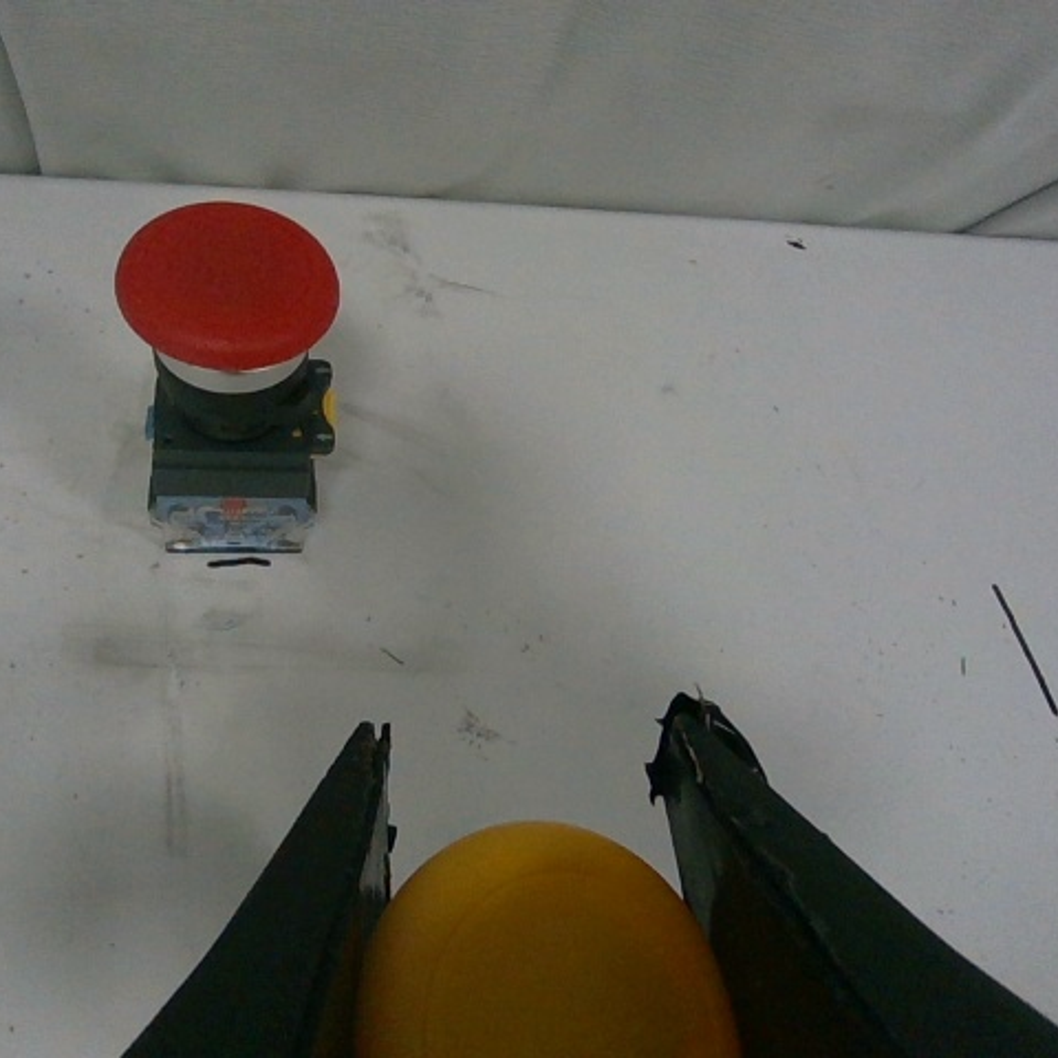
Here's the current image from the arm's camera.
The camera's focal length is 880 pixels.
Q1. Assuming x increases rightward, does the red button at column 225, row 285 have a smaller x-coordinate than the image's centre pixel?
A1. yes

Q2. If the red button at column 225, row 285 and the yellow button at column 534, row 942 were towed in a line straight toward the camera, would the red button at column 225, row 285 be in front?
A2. no

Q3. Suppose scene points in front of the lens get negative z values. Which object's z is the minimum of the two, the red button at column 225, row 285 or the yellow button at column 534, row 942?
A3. the red button

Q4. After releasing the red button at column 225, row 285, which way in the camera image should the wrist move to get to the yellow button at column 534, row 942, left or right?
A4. right

